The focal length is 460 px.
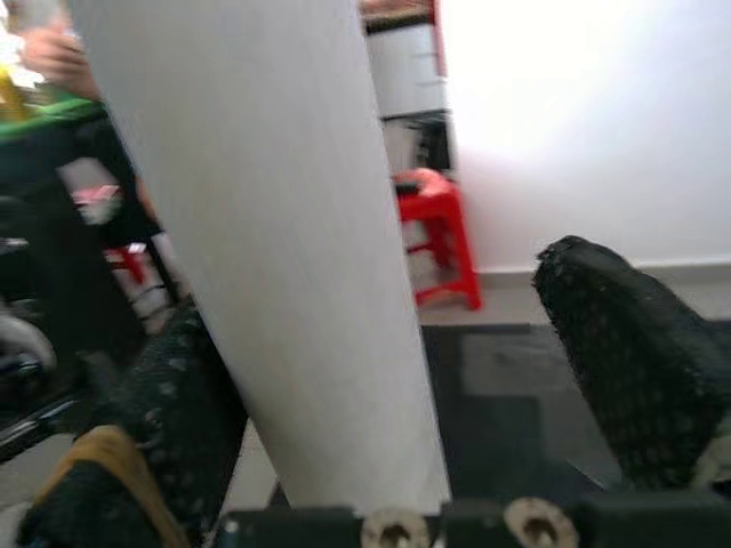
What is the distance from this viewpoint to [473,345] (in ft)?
1.108

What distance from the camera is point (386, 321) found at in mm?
69

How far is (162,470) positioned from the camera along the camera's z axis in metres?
0.060

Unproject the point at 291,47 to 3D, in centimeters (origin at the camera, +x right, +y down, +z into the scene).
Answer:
(-0.8, -2.5, 5.1)

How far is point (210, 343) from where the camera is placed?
72 millimetres

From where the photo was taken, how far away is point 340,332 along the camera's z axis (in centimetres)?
6.5

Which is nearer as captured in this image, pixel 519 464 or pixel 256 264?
pixel 256 264

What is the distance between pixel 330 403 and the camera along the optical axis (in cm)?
6.9

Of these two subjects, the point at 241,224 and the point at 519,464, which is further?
the point at 519,464

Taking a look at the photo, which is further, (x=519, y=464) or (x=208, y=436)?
(x=519, y=464)

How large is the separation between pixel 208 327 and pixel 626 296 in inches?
2.48

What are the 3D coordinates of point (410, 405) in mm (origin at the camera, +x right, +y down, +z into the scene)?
(7, 23, 78)

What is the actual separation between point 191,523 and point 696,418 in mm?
67

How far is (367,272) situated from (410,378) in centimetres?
2.2

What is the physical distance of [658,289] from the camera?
71 millimetres

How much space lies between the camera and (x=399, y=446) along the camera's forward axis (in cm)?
7.9

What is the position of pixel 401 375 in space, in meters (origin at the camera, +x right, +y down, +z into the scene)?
(0.006, 0.017, 0.074)

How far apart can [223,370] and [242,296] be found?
19 millimetres

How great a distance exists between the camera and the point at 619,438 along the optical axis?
7.0 centimetres

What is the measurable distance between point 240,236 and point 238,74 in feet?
0.062
